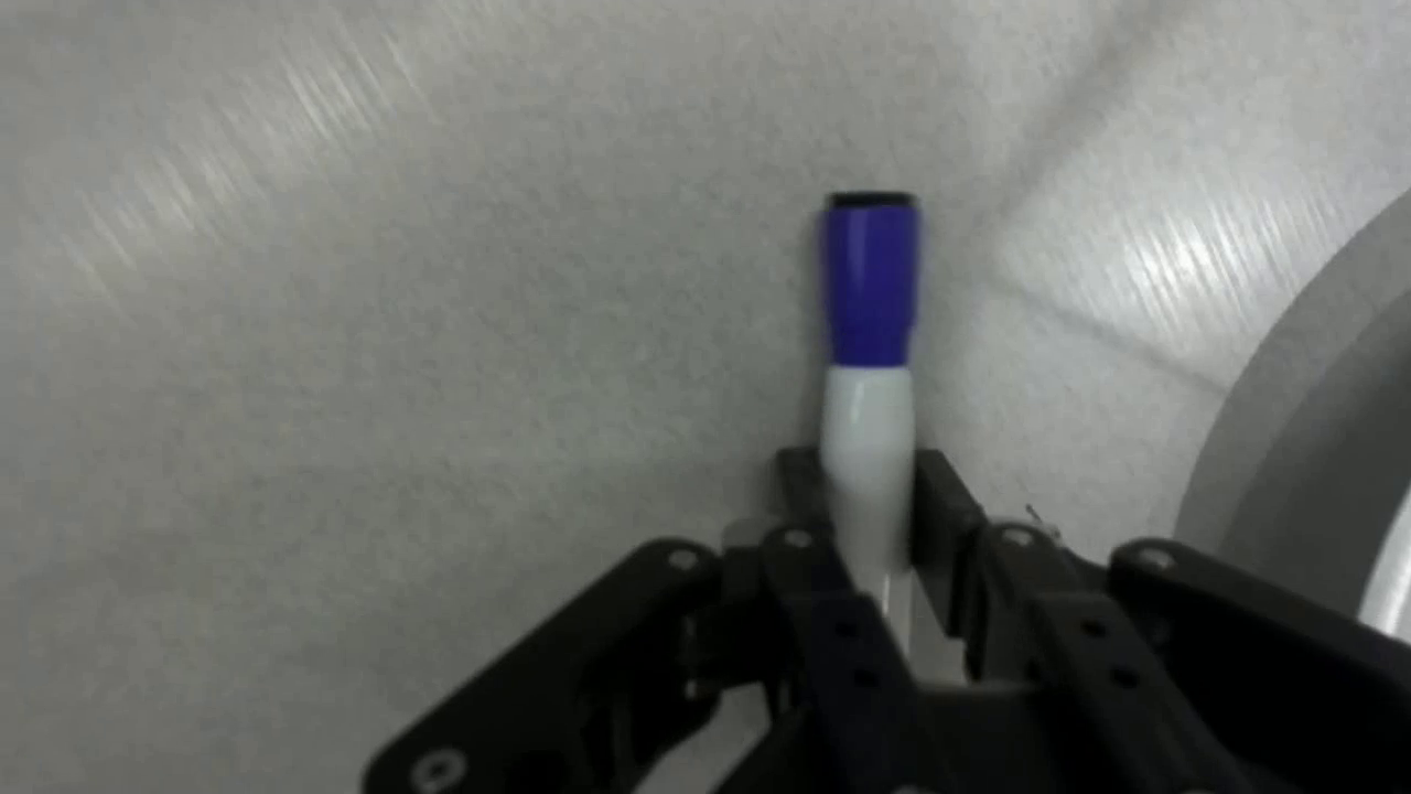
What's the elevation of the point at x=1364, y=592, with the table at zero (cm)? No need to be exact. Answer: 3 centimetres.
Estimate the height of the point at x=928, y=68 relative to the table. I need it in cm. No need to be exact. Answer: 0 centimetres.
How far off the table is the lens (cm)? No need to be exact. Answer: 17 centimetres.
